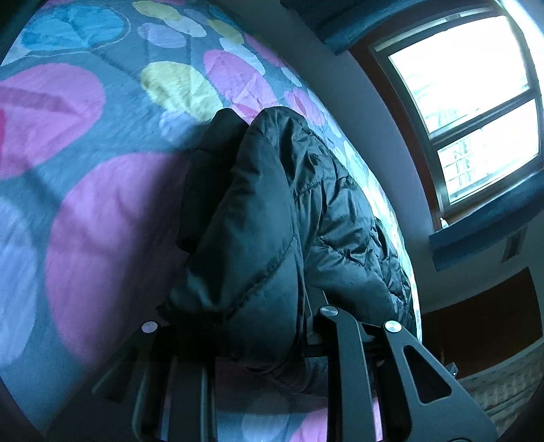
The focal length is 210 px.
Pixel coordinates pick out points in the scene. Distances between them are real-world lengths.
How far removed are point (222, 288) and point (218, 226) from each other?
27mm

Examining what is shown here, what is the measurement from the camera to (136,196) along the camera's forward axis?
0.331 ft

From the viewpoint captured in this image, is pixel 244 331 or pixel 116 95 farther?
pixel 116 95

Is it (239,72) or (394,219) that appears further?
(394,219)

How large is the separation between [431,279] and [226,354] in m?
1.977

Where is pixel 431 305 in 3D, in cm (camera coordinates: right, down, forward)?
(180.8, 95.9, 173.8)

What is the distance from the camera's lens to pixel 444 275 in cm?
134.4

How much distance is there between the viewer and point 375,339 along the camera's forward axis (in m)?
0.065

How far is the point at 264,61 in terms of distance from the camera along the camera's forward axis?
0.375 meters

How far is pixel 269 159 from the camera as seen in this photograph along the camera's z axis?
0.118m

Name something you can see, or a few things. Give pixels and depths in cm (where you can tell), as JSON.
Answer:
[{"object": "black quilted puffer jacket", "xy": [272, 217], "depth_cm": 9.5}, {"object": "bright window", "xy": [469, 112]}]

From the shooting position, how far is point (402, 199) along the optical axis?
0.911 meters

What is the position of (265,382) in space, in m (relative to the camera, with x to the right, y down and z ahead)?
(-0.005, 0.111, 0.113)

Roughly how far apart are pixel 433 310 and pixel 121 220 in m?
2.836

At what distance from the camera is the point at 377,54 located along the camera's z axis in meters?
0.530

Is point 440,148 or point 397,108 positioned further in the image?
point 440,148

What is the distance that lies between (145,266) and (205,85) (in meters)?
0.204

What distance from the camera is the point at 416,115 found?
67.0 cm
